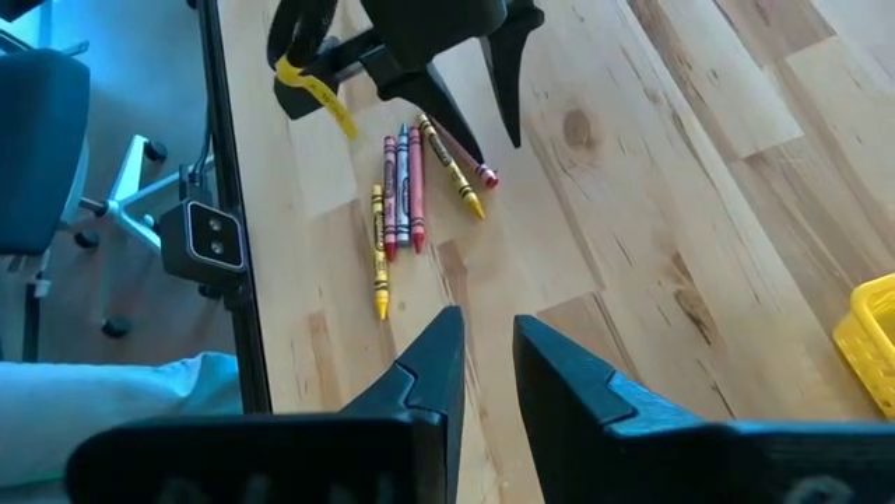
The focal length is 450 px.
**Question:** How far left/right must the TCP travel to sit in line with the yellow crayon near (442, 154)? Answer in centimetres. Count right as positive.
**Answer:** -2.0

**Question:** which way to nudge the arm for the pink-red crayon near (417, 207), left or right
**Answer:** left

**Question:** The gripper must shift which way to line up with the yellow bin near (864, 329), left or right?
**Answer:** right

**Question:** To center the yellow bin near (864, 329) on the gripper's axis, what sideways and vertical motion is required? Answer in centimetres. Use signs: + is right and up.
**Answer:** (14.7, -3.3)

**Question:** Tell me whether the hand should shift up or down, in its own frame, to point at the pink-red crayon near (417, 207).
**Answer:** down

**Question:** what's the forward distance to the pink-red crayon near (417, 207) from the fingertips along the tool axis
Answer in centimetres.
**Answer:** 19.6

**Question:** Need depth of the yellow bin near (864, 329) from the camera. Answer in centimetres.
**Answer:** 17.3

